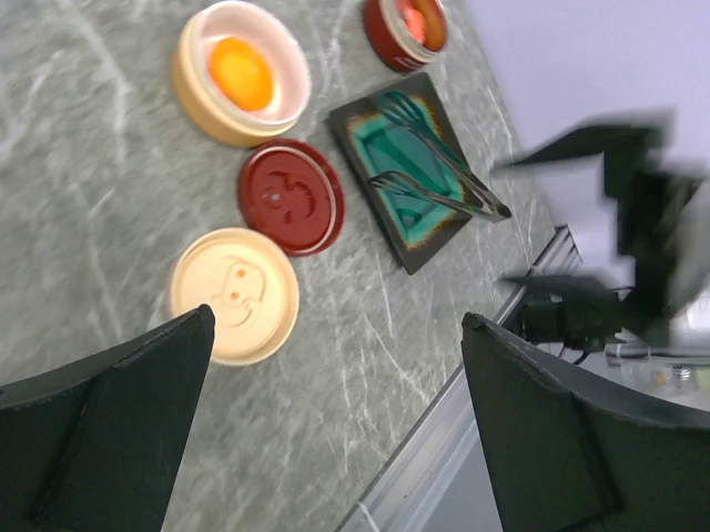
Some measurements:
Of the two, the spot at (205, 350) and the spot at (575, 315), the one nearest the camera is the spot at (205, 350).
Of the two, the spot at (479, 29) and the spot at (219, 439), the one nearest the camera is the spot at (219, 439).
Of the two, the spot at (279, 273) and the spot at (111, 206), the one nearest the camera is the spot at (111, 206).
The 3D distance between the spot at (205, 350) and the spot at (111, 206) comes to 0.244 meters.
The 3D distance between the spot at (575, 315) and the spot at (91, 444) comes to 0.635 meters.
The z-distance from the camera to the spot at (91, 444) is 0.082 meters.
